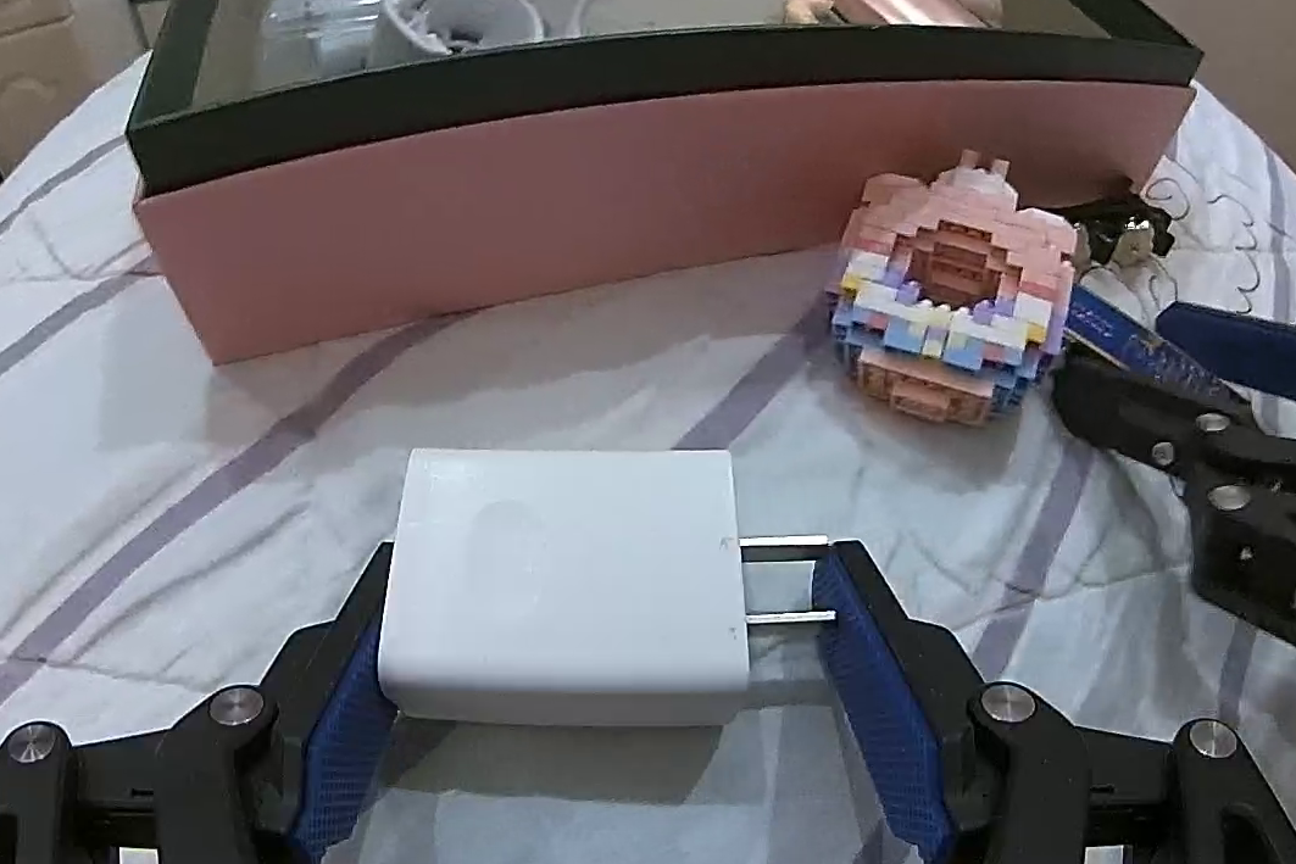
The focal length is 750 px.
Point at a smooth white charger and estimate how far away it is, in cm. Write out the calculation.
Position in the image: (554, 585)
Endpoints: (387, 586), (742, 590)
Size in pixels = √((742 − 387)² + (590 − 586)²) = 355 px
True size ≈ 4.8 cm
Distance from the camera = focal length × true size ÷ size in pixels = 750 × 4.8 ÷ 355 = 10.1 cm
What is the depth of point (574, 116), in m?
0.127
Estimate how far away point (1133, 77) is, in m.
0.162
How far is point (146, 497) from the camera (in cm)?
12.1
